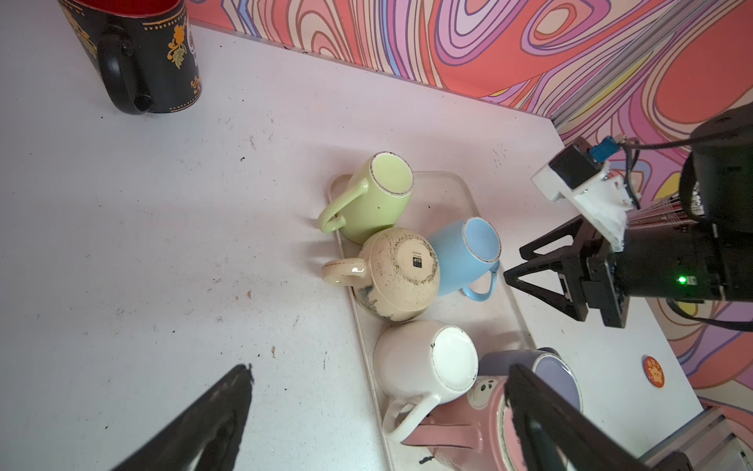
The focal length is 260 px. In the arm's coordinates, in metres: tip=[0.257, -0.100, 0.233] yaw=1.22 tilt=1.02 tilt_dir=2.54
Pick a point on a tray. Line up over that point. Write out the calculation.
Tray: at (443, 203)
Spot straight below the gripper: (294, 386)
Offset right in the image ≈ 0.214 m
Offset up in the image ≈ 0.262 m
Image right, in the arm's axes = (cos(yaw), sin(yaw)) = (cos(1.22), sin(1.22)) = (0.344, 0.939)
Image up, in the arm's axes = (-sin(yaw), cos(yaw)) = (-0.939, 0.344)
Move = offset right · image right + offset up · image up = 0.214 · (0.344, 0.939) + 0.262 · (-0.939, 0.344) = (-0.172, 0.291) m
Goal = tip + move = (0.257, -0.100) + (-0.172, 0.291) = (0.085, 0.191) m
Length of the move = √((-0.172)² + 0.291²) = 0.338 m
Lined up already (within 0.02 m)? 0.338 ≥ 0.02, so no
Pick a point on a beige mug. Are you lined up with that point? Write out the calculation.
Beige mug: at (393, 273)
Spot straight below the gripper: (294, 386)
Offset right in the image ≈ 0.072 m
Offset up in the image ≈ 0.094 m
Image right, in the arm's axes = (cos(yaw), sin(yaw)) = (cos(1.22), sin(1.22)) = (0.344, 0.939)
Image up, in the arm's axes = (-sin(yaw), cos(yaw)) = (-0.939, 0.344)
Move = offset right · image right + offset up · image up = 0.072 · (0.344, 0.939) + 0.094 · (-0.939, 0.344) = (-0.063, 0.100) m
Goal = tip + move = (0.257, -0.100) + (-0.063, 0.100) = (0.194, 0.000) m
Length of the move = √((-0.063)² + 0.100²) = 0.118 m
Lined up (within 0.02 m)? 0.118 ≥ 0.02, so no
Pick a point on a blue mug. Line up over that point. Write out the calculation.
Blue mug: at (466, 246)
Spot straight below the gripper: (294, 386)
Offset right in the image ≈ 0.158 m
Offset up in the image ≈ 0.131 m
Image right, in the arm's axes = (cos(yaw), sin(yaw)) = (cos(1.22), sin(1.22)) = (0.344, 0.939)
Image up, in the arm's axes = (-sin(yaw), cos(yaw)) = (-0.939, 0.344)
Move = offset right · image right + offset up · image up = 0.158 · (0.344, 0.939) + 0.131 · (-0.939, 0.344) = (-0.069, 0.193) m
Goal = tip + move = (0.257, -0.100) + (-0.069, 0.193) = (0.188, 0.093) m
Length of the move = √((-0.069)² + 0.193²) = 0.205 m
Lined up already (within 0.02 m)? 0.205 ≥ 0.02, so no
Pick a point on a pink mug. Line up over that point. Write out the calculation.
Pink mug: at (466, 432)
Spot straight below the gripper: (294, 386)
Offset right in the image ≈ 0.137 m
Offset up in the image ≈ -0.033 m
Image right, in the arm's axes = (cos(yaw), sin(yaw)) = (cos(1.22), sin(1.22)) = (0.344, 0.939)
Image up, in the arm's axes = (-sin(yaw), cos(yaw)) = (-0.939, 0.344)
Move = offset right · image right + offset up · image up = 0.137 · (0.344, 0.939) + (-0.033) · (-0.939, 0.344) = (0.078, 0.117) m
Goal = tip + move = (0.257, -0.100) + (0.078, 0.117) = (0.335, 0.017) m
Length of the move = √(0.078² + 0.117²) = 0.141 m
Lined up already (within 0.02 m)? 0.141 ≥ 0.02, so no
